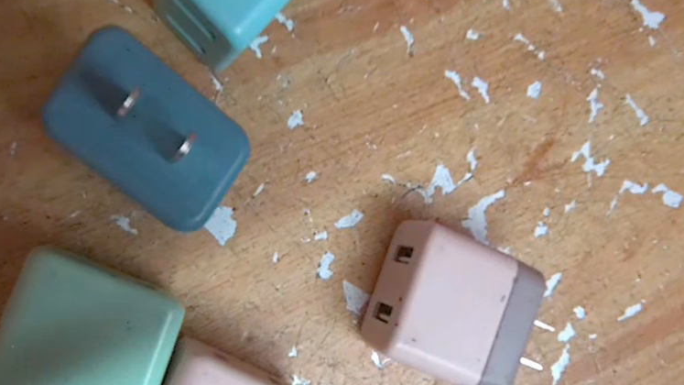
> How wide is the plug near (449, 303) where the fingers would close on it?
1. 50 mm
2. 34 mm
1
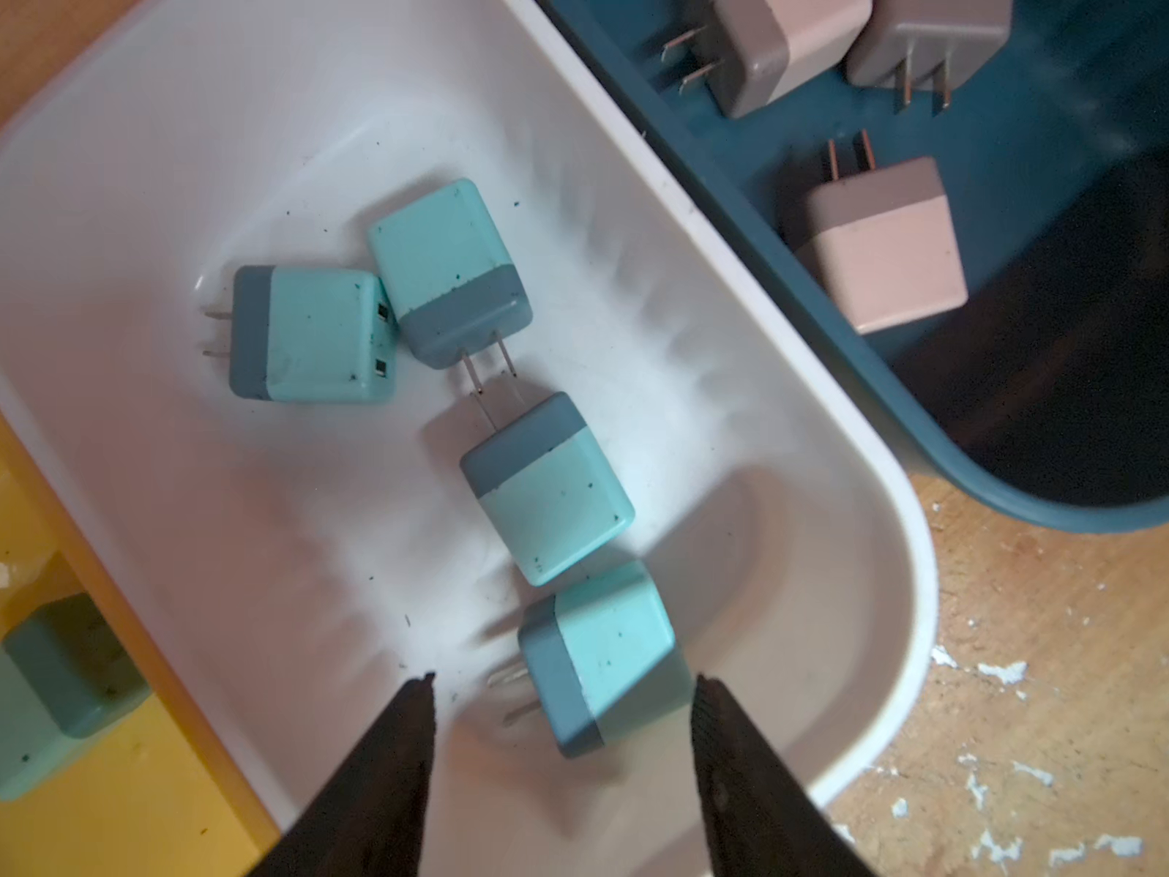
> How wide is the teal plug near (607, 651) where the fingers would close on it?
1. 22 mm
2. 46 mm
2
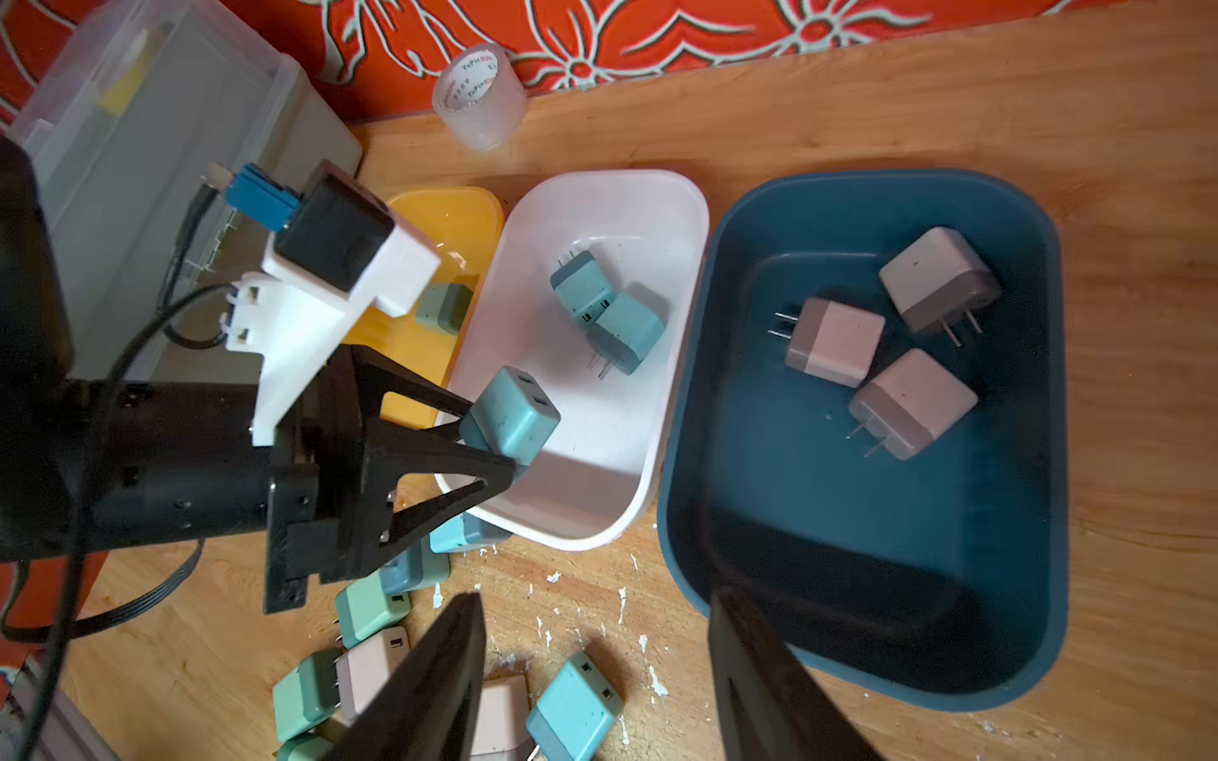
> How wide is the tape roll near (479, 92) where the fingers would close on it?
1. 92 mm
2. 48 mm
1
